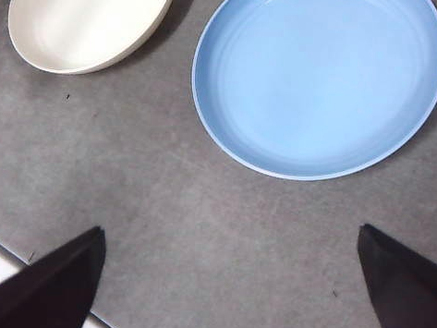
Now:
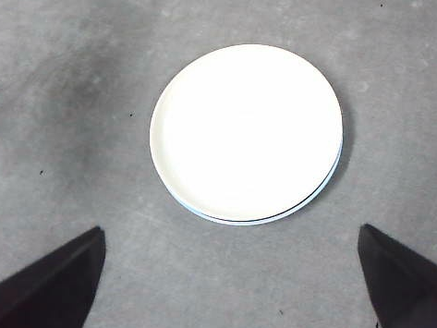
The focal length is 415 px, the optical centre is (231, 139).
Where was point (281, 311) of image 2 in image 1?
[335, 293]
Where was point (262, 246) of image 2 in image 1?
[318, 208]
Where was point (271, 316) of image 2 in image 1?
[321, 297]
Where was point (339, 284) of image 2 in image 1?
hidden
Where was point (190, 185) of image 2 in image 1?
[232, 124]
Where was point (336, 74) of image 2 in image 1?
out of view
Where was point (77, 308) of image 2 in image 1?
on the gripper
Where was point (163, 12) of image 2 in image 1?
out of view
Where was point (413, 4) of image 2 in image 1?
out of view
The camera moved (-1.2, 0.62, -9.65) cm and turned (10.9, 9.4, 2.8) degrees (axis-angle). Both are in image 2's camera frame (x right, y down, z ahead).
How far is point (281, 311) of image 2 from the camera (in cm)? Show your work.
In image 1: (335, 293)
Lens distortion: small
Corrected for the turn = (335, 293) rotated by (-10.9, -9.4, -2.8) degrees = (281, 380)
Parallax in y = 380 - 311 = 69 px
Pixels from centre = 380 - 139 = 241 px
Depth = (focal length × move down - pixels from centre × move ahead) / parallax = (415 × 0.62 - 241 × (-9.65)) / 69 = (257.3 - (-2325.65)) / 69 = 2582.95 / 69 = 37.4 cm
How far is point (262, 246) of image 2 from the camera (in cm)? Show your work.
In image 1: (318, 208)
Lens distortion: small
Corrected for the turn = (318, 208) rotated by (-10.9, -9.4, -2.8) degrees = (256, 288)
Parallax in y = 288 - 246 = 42 px
Pixels from centre = 288 - 139 = 149 px
Depth = (focal length × move down - pixels from centre × move ahead) / parallax = (415 × 0.62 - 149 × (-9.65)) / 42 = (257.3 - (-1437.85)) / 42 = 1695.15 / 42 = 40.4 cm
